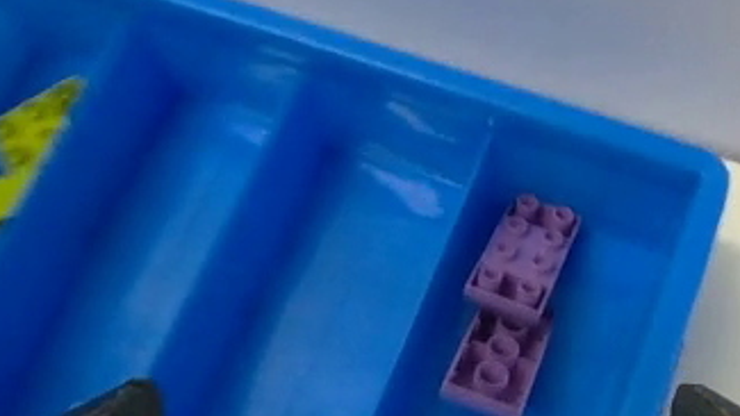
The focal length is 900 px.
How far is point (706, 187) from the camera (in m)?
0.312
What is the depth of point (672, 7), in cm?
33.5
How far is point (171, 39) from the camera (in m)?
0.379
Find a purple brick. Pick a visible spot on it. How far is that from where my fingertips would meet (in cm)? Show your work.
Where the fingertips would meet: at (412, 404), depth ≈ 14.9 cm
Purple brick: at (499, 355), depth ≈ 34.9 cm
Forward = object depth - fingertip depth = 34.9 - 14.9 = 20.0 cm
Right of the fingertips ≈ 2.7 cm
Down from the fingertips ≈ 0.6 cm
Distance = √(forward² + right² + down²) = √(20.0² + 2.7² + 0.6²) = 20.2 cm
